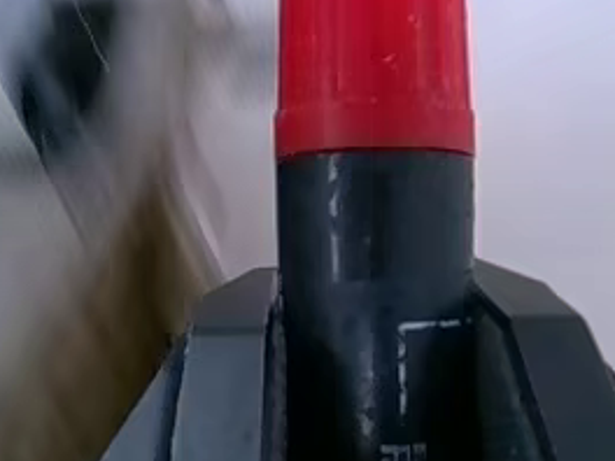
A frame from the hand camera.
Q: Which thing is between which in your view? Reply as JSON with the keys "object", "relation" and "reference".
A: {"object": "marker", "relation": "between", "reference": "gripper fingers"}
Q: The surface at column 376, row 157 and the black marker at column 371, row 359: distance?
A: 1.7 cm or so.
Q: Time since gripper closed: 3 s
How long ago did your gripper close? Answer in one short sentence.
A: My gripper closed 3 seconds ago.
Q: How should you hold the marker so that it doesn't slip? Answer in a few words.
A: Grip its barrel firmly, without crushing it.
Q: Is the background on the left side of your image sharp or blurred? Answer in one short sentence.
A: The background on the left is heavily blurred.
